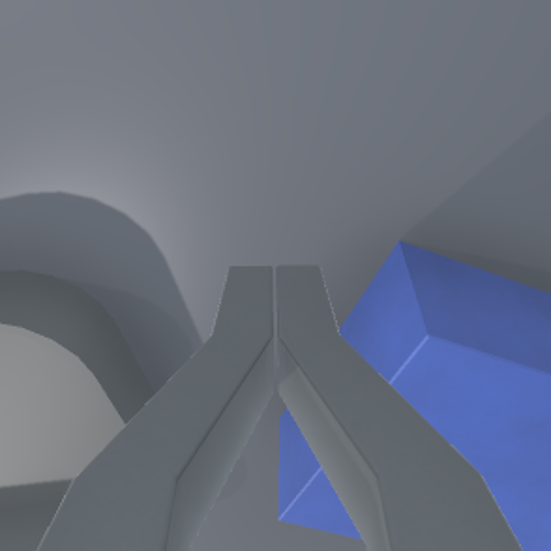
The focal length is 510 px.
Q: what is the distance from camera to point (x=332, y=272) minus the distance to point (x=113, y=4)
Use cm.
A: The extra depth of point (x=332, y=272) over point (x=113, y=4) is 8.3 centimetres.
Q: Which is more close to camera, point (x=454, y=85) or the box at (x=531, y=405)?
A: Between point (x=454, y=85) and the box at (x=531, y=405), the one closer to the camera is point (x=454, y=85).
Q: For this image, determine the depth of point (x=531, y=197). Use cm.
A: Point (x=531, y=197) has a depth from the camera of 22.0 centimetres.
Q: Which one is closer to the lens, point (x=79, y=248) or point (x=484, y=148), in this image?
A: Measured from the camera, the closer of point (x=79, y=248) and point (x=484, y=148) is point (x=484, y=148).
